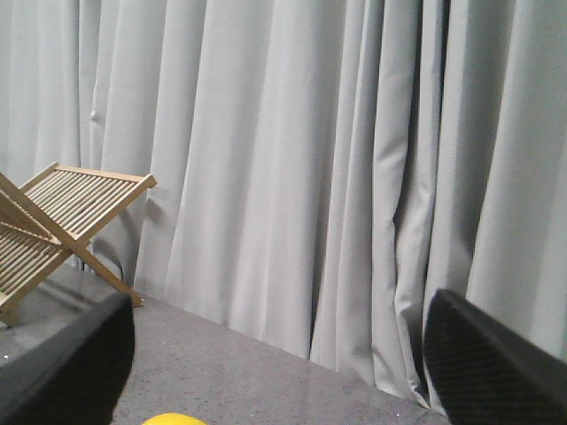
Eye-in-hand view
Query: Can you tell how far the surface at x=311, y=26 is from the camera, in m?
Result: 0.722 m
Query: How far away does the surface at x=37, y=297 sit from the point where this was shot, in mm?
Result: 895 mm
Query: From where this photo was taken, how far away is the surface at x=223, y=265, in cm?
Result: 85.9 cm
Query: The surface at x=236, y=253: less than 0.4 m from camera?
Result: no
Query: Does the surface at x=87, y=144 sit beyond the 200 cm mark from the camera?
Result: no
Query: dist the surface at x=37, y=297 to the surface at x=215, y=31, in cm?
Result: 64.6 cm
